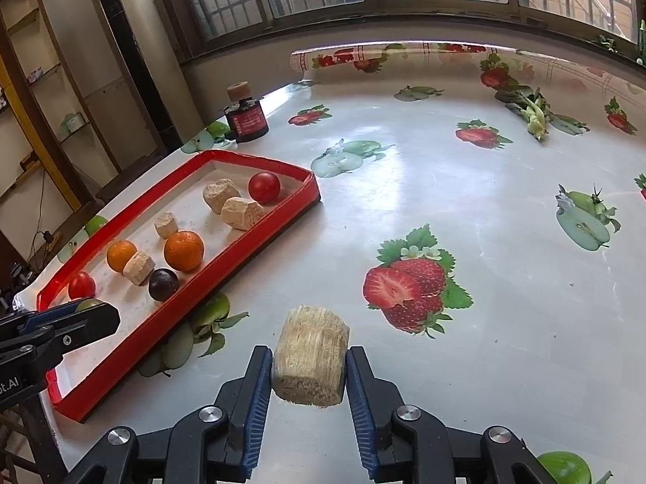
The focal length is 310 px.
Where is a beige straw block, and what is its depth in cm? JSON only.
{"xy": [310, 363], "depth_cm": 10.9}
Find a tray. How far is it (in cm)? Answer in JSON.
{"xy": [218, 281], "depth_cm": 23.2}
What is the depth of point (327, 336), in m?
0.118
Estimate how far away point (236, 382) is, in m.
0.096
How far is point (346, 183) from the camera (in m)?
0.299
